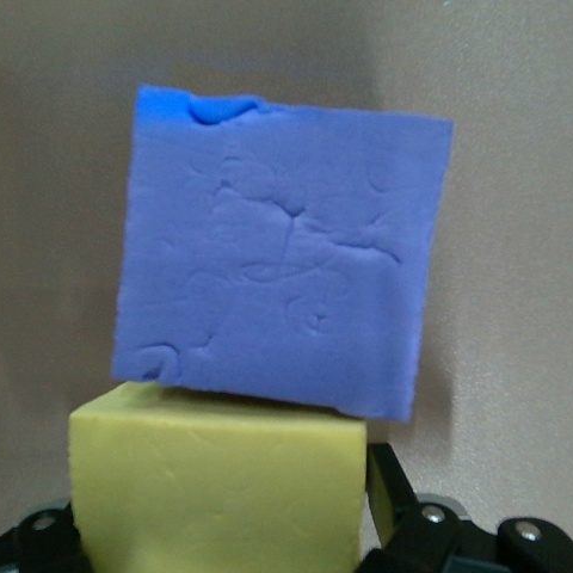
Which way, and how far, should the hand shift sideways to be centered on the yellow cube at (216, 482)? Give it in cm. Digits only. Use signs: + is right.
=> -0.4
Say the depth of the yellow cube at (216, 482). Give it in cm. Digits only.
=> 9.8
